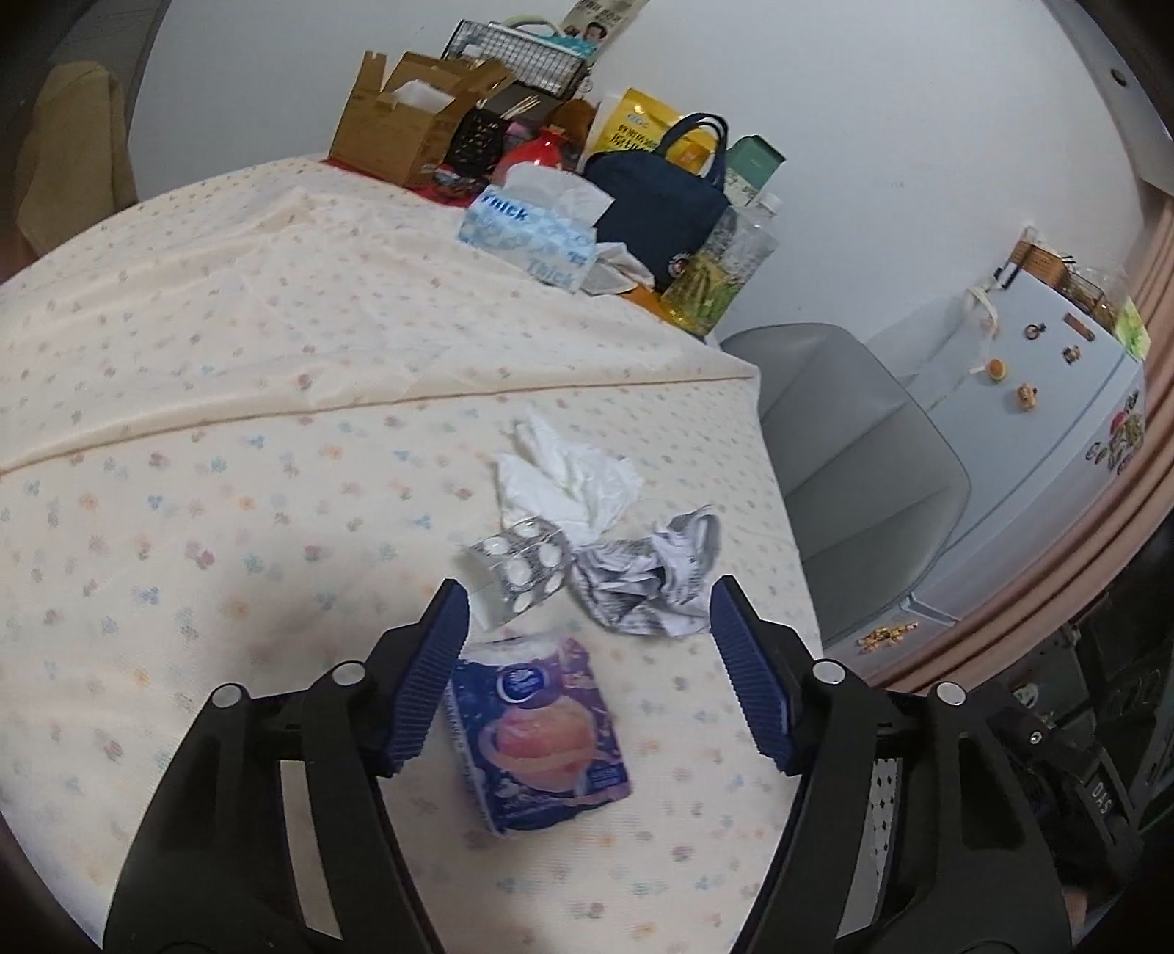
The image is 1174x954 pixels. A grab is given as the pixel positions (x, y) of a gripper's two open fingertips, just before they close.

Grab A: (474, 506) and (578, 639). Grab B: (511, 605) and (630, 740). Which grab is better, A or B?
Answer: A

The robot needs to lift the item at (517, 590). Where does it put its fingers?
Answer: [[489, 529], [543, 623]]

